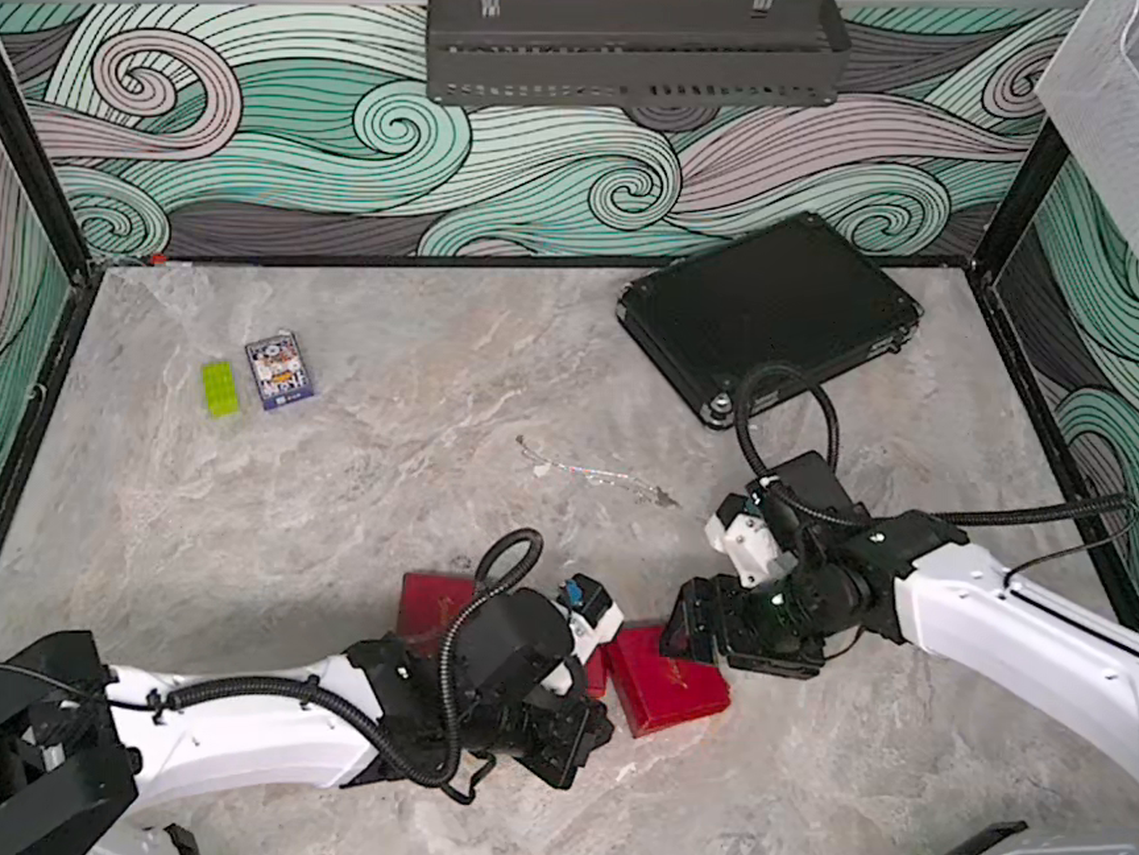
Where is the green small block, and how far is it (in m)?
(222, 392), 1.087 m
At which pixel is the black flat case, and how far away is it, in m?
(763, 305), 1.122 m
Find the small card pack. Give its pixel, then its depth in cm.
(280, 370), 110.4 cm
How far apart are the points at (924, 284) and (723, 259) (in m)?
0.27
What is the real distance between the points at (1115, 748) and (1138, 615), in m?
0.61
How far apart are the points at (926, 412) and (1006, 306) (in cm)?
27.5
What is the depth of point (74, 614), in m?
0.93
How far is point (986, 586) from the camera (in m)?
0.57
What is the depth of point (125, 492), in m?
1.02
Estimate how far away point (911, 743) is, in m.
0.85
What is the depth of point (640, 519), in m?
1.00
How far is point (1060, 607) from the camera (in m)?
0.54
